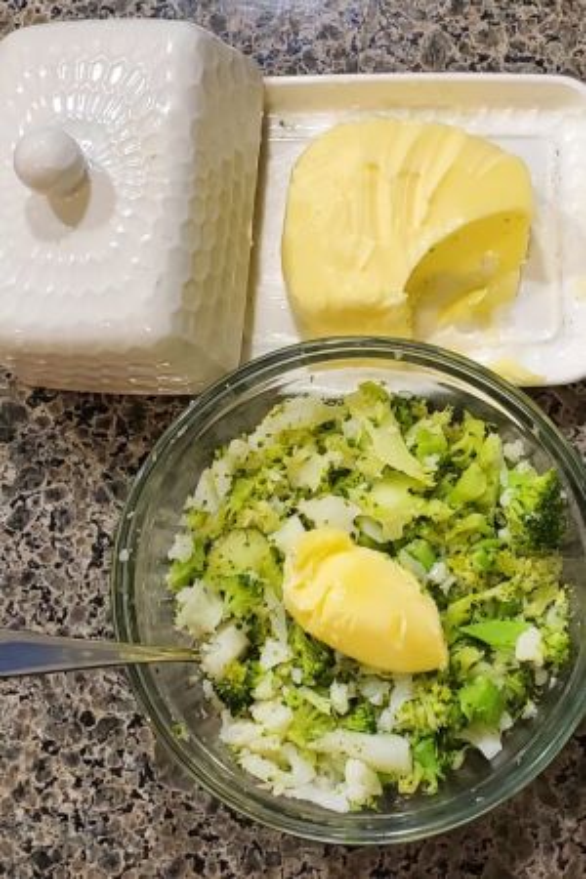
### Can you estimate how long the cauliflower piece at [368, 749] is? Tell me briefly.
My estimate is 0.032 m.

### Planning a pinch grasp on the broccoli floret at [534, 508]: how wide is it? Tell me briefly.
It's about 0.020 m across.

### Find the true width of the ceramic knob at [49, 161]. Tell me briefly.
I'd put it at 0.025 m.

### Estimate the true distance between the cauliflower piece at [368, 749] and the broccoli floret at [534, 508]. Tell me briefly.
About 0.099 m apart.

